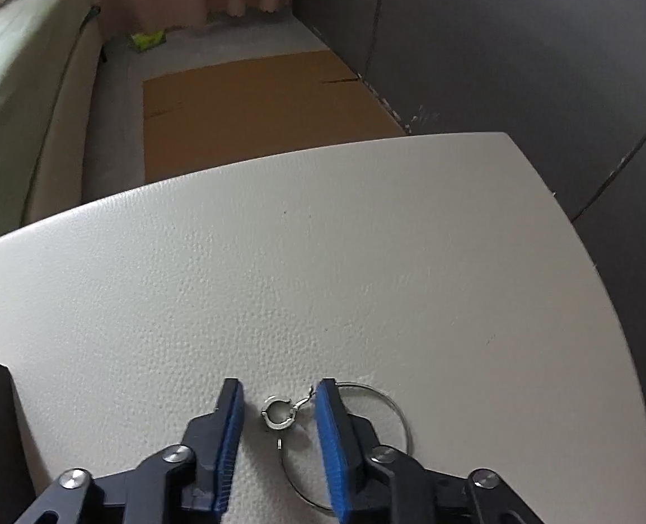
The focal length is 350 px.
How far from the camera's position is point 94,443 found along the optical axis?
0.099m

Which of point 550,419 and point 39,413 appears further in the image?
point 550,419

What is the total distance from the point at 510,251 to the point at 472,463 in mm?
107

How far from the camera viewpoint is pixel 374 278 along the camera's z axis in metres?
0.149

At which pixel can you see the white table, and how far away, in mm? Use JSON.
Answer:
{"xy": [219, 275], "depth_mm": 141}

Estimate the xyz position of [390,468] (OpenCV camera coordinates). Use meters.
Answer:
(0.018, 0.049, 0.071)

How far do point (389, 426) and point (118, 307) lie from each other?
12.2 centimetres

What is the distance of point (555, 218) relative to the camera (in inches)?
7.19

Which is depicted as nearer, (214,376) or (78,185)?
(214,376)

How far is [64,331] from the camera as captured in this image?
0.118 metres

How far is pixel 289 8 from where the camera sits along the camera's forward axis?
1.270m

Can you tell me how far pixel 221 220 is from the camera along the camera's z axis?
6.09 inches

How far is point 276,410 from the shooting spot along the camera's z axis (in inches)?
4.60

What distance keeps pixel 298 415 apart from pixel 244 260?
6.9 cm

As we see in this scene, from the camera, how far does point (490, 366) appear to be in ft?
0.442

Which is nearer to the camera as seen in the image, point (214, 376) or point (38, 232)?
point (214, 376)

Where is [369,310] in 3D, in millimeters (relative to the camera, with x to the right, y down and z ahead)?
(20, 20, 141)

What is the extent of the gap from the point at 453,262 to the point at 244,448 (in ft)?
0.403

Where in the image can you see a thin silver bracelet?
(398, 410)
